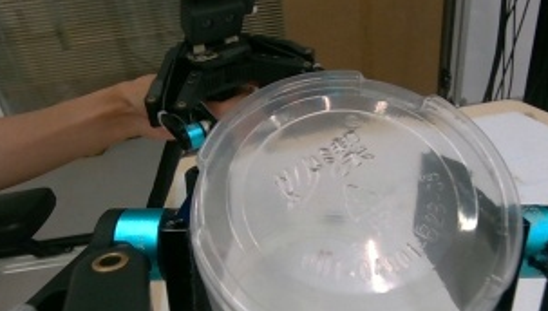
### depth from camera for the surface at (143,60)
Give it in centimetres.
The surface at (143,60) sits 226.9 cm from the camera.

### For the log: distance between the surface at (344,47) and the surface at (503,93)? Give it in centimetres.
As the crow flies, the surface at (344,47) to the surface at (503,93) is 75.0 cm.

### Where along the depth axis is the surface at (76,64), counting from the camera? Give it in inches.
Along the camera's viewing axis, the surface at (76,64) is 87.4 in out.

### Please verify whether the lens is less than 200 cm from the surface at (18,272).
Yes

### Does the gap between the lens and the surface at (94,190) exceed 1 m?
Yes

